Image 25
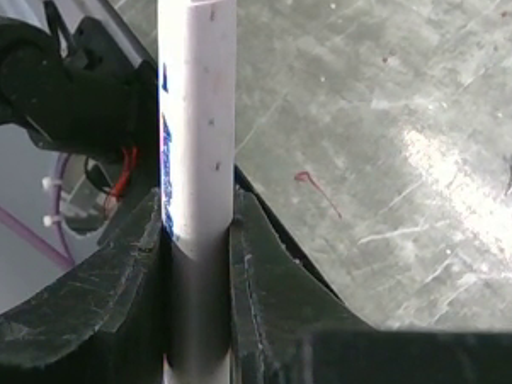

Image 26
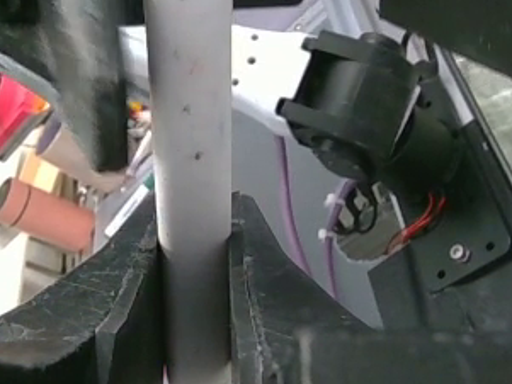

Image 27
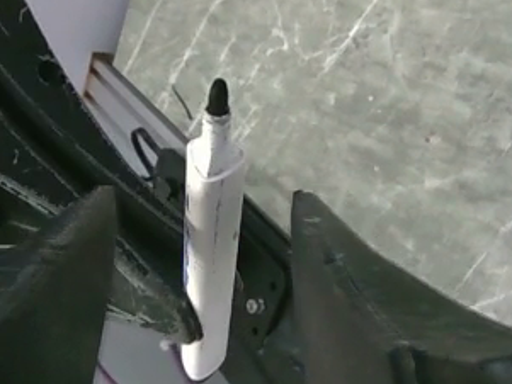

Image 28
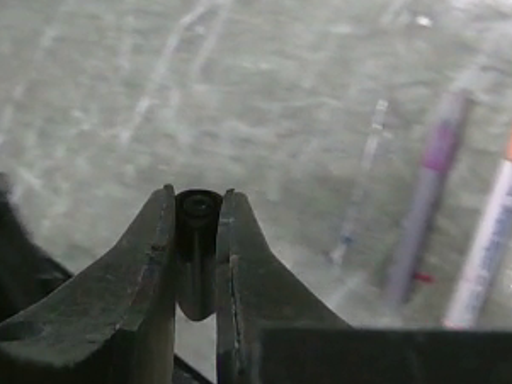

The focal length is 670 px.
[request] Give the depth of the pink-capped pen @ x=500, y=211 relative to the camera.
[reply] The depth is 31.5 cm.
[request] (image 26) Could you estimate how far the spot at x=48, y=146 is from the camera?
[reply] About 86.5 cm from the camera.
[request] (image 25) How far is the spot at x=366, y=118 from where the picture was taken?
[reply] Depth: 37.4 cm.
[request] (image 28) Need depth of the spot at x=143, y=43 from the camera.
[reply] It's roughly 47.2 cm from the lens.
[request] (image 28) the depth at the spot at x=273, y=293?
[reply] 9.0 cm or so.
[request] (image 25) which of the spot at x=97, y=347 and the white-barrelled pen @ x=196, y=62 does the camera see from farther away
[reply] The white-barrelled pen @ x=196, y=62 is further away.
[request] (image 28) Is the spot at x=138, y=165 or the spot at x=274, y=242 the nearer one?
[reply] The nearer one is the spot at x=274, y=242.
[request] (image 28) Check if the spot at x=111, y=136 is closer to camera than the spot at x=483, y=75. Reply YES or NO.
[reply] NO
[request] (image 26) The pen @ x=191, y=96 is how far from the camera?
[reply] I'd estimate 9.4 cm.
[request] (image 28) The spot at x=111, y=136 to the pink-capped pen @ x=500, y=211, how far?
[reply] They're about 29.4 cm apart.
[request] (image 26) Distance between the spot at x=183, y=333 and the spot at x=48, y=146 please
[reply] Straight line: 79.6 cm.
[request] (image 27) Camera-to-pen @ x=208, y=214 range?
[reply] Looks like 14.2 cm.
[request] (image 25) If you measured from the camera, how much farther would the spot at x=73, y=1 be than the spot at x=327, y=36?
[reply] It's 17.1 cm deeper.
